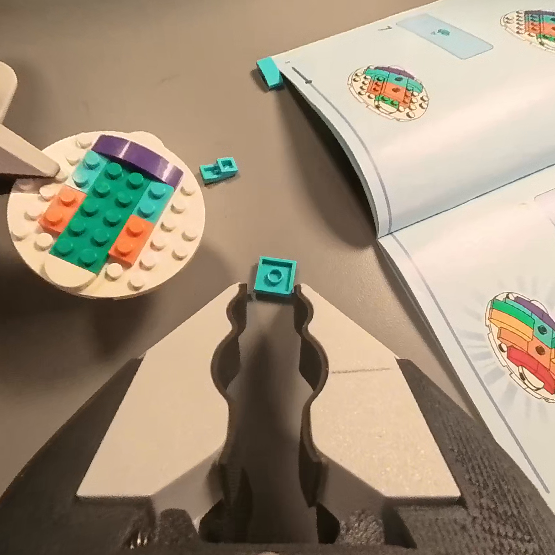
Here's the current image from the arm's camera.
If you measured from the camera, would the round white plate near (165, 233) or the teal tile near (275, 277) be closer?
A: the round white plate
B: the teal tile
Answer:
A: the round white plate
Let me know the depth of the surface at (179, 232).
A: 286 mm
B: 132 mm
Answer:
B: 132 mm
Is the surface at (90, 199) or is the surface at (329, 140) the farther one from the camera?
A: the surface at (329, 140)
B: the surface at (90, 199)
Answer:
A: the surface at (329, 140)
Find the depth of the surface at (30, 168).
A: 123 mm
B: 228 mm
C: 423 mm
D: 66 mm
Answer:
A: 123 mm
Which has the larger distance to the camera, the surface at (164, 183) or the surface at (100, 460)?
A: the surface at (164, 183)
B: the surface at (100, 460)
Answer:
A: the surface at (164, 183)
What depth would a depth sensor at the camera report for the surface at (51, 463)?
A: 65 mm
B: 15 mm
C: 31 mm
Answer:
A: 65 mm
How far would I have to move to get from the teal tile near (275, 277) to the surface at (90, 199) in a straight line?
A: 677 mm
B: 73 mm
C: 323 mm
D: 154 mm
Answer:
B: 73 mm
